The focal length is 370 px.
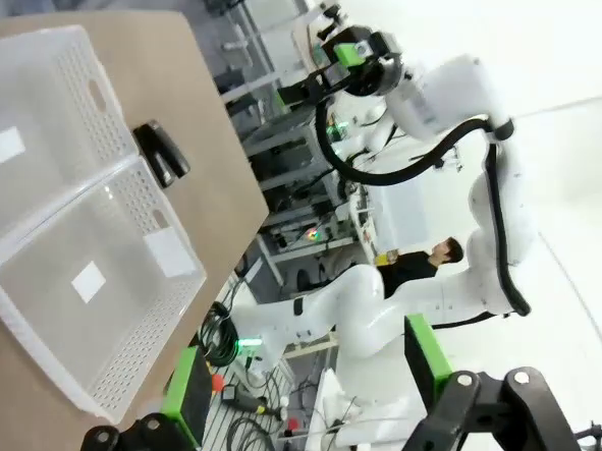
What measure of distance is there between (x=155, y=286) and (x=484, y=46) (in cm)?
387.7

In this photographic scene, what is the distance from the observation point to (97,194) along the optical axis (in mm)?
473

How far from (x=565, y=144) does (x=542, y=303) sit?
1.900m

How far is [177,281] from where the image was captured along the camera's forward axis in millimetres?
561

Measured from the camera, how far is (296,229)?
9.389 feet

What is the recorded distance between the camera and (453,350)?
9.993ft

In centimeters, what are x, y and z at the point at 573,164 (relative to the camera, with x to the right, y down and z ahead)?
(321.1, -73.7, 348.5)

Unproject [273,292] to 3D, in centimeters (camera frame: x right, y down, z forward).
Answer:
(-22.0, 54.0, 294.0)

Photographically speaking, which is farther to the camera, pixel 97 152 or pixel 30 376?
pixel 97 152

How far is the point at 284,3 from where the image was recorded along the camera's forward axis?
335.9 centimetres

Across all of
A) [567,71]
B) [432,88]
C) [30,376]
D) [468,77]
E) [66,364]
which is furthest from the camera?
[567,71]

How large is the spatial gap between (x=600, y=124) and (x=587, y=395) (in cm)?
299.4

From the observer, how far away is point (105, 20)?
537 millimetres

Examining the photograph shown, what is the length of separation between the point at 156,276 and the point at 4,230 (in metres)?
0.265

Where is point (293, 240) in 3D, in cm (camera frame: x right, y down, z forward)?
(-5.6, 12.0, 291.2)

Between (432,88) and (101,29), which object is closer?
(432,88)

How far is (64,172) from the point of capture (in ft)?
1.390

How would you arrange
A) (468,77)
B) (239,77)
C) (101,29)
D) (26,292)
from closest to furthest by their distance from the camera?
(26,292) < (468,77) < (101,29) < (239,77)

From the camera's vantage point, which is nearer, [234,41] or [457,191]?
[234,41]

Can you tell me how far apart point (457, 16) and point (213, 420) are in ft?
12.736

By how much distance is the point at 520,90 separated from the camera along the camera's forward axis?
3.295 metres

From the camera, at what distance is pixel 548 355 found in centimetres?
245.8

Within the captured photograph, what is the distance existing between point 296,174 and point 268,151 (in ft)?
1.134
